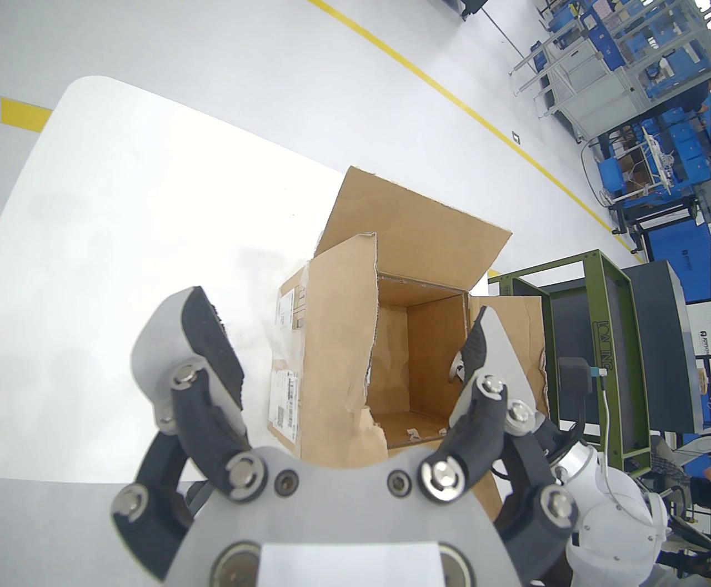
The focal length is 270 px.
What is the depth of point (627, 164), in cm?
364.0
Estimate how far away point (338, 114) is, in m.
1.44
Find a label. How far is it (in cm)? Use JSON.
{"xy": [285, 382], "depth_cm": 37.0}
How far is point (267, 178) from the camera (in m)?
0.50
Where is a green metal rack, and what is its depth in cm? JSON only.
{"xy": [613, 323], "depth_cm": 80.3}
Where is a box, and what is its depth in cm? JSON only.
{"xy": [374, 323], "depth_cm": 22.3}
